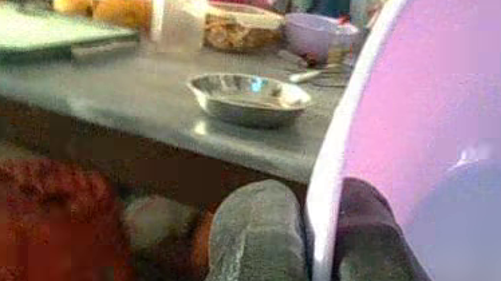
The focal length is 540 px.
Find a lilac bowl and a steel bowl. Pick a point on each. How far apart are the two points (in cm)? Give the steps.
Lilac bowl: pixel (310, 32), depth ≈ 98.5 cm
Steel bowl: pixel (253, 107), depth ≈ 58.0 cm
Offset in the image plane ≈ 20.8 cm
Depth offset = 98.5 - 58.0 = 40.5 cm
Distance = sqrt(offset in the image plane^2 + depth offset^2) = sqrt(20.8^2 + 40.5^2) = 45.5 cm
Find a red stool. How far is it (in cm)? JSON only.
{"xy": [27, 233], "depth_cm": 84.3}
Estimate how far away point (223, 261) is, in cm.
6.9
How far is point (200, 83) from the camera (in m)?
0.674
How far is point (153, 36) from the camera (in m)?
0.906
